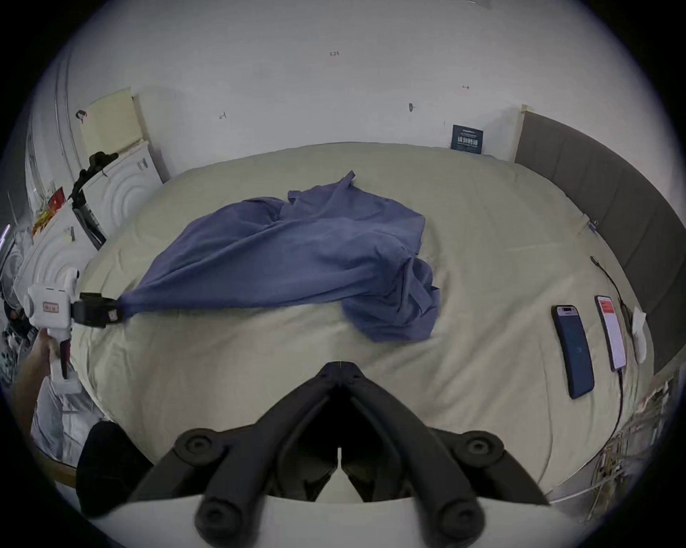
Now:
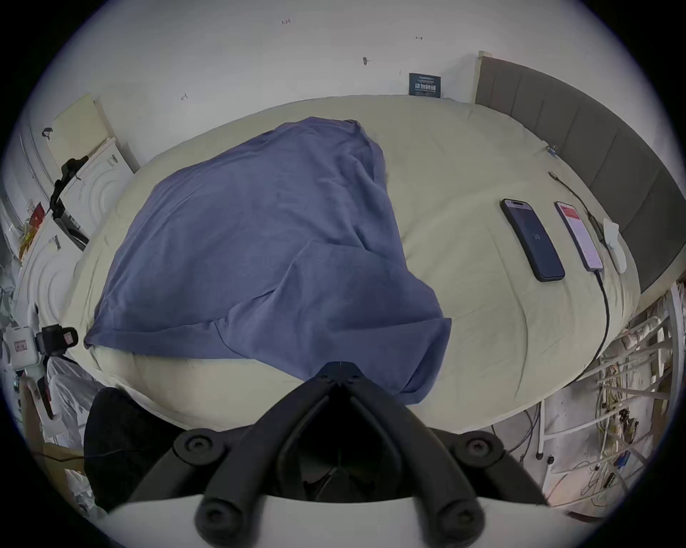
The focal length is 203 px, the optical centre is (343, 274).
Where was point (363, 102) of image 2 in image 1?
[409, 155]
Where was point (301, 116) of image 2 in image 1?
[344, 164]
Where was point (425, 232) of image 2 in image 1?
[485, 357]
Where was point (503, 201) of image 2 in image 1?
[554, 308]
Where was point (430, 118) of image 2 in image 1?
[481, 187]
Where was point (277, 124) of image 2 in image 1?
[319, 170]
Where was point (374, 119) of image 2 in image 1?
[426, 183]
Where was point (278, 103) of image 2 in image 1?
[318, 141]
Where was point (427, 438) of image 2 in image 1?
on the gripper
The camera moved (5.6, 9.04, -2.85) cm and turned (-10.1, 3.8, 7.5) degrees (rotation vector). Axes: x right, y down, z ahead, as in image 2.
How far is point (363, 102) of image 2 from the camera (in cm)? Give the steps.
In image 1: (409, 155)
Lens distortion: too large to triangulate
Depth ≈ 57.5 cm
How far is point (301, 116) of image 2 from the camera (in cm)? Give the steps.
In image 1: (344, 164)
Lens distortion: too large to triangulate
Depth ≈ 52.4 cm
